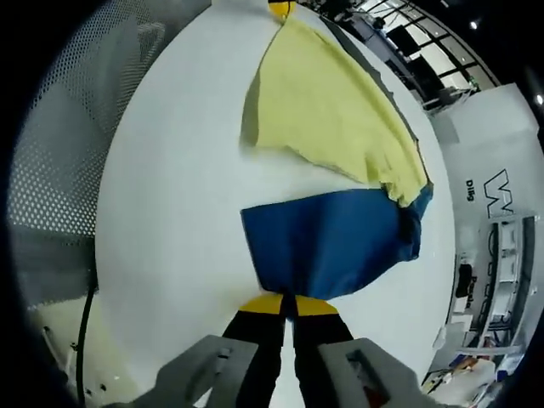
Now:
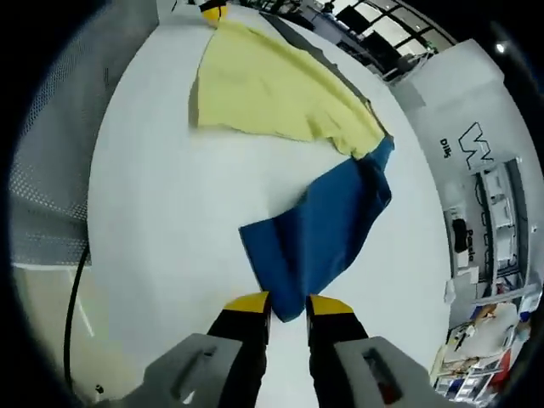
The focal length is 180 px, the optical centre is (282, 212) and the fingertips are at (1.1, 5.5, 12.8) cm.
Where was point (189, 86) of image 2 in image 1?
[245, 89]
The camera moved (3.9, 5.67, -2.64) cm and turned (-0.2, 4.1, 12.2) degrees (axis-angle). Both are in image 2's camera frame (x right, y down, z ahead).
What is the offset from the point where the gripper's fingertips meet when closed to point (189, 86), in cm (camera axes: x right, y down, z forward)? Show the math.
In image 1: (245, 89)
Lens distortion: too large to triangulate
Estimated depth ≈ 13.9 cm
Right of the camera ≈ -10.1 cm
Down from the camera ≈ -13.8 cm
From the fingertips = (right, down, depth) − fingertips = (-10.1, -13.8, 13.9) − (1.1, 5.5, 12.8) = (-11.2, -19.3, 1.1) cm
Between the fingers? no
